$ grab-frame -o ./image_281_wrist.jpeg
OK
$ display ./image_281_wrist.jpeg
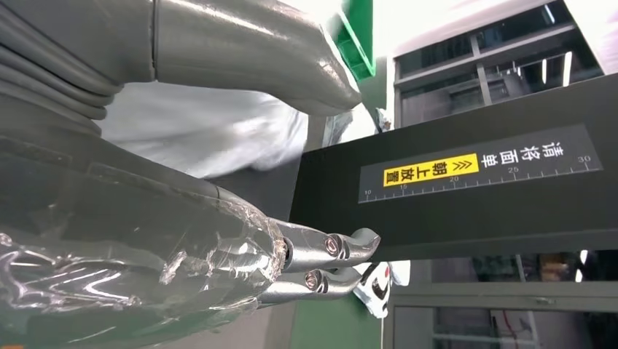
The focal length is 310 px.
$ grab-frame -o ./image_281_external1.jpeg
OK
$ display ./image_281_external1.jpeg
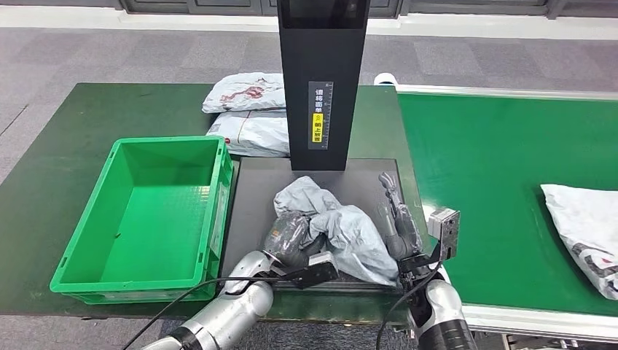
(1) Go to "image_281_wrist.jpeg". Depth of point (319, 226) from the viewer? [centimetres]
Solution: 30.1
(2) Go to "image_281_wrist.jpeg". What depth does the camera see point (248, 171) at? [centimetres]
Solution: 28.9
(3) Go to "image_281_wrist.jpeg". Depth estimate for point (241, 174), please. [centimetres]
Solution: 28.2
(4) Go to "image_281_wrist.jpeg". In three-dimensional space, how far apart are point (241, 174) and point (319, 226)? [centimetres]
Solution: 8.9
